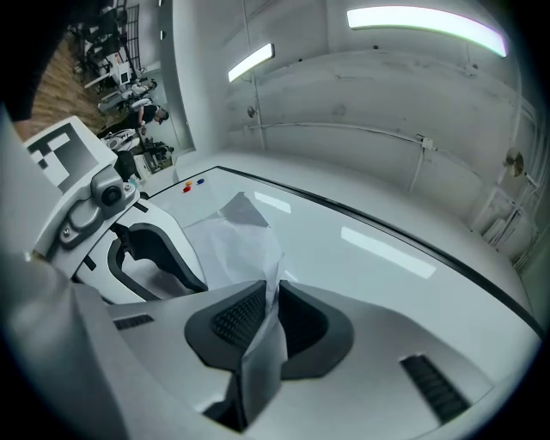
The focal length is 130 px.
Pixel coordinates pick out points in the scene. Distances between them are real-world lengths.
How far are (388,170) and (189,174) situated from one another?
9.276ft

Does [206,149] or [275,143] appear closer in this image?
[275,143]

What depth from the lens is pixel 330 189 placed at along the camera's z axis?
1.049 meters

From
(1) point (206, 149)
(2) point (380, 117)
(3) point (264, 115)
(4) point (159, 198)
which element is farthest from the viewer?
(1) point (206, 149)

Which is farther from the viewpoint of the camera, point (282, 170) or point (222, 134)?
point (222, 134)

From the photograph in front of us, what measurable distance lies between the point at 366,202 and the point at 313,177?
1.862 ft

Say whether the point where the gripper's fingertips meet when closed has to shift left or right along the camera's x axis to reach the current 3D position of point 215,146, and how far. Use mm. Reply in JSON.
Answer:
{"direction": "left", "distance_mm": 1656}

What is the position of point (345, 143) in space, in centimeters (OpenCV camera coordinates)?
(77.9, -85.2, 123.5)

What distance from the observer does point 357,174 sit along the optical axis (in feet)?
4.005

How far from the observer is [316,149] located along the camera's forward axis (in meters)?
1.552

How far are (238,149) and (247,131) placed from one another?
0.503m

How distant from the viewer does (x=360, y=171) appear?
1.267 m

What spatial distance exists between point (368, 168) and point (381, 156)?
19.3cm

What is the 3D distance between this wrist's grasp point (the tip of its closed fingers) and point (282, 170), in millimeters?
1481

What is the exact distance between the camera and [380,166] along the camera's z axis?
1068 mm

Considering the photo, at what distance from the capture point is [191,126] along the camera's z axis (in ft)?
8.299

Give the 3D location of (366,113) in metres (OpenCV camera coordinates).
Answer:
(0.961, -1.121, 0.974)

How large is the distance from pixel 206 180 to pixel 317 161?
155.2 centimetres

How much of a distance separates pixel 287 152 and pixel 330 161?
76.8cm

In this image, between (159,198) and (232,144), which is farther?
(232,144)

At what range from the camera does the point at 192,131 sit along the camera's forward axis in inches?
103.38

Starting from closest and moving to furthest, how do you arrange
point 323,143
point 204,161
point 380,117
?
point 380,117, point 323,143, point 204,161

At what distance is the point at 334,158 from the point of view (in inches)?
56.51

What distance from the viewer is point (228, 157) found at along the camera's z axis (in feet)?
7.628

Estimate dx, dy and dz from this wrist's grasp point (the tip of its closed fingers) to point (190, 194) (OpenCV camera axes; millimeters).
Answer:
(-257, -129, 252)

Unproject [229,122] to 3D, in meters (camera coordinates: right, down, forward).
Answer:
(-1.244, -2.589, 2.906)
